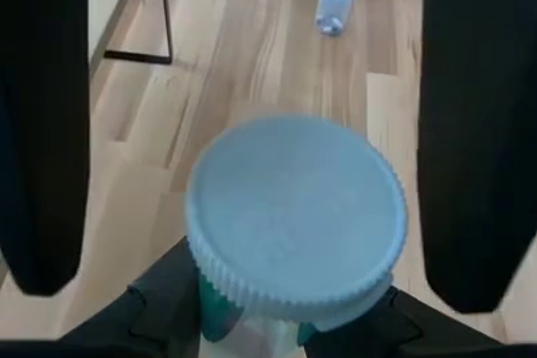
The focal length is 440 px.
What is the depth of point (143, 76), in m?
0.462
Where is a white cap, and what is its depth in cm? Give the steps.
Position in the image: (298, 207)
Opposite edges: (188, 194), (403, 243)
Size in pixels = sqrt((403 - 188)^2 + (243 - 194)^2) = 221 px
True size: about 3.1 cm
Distance = focal length * true size / size in pixels = 440 * 3.1 / 221 = 6.2 cm
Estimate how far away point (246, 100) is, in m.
0.440
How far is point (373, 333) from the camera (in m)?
0.063
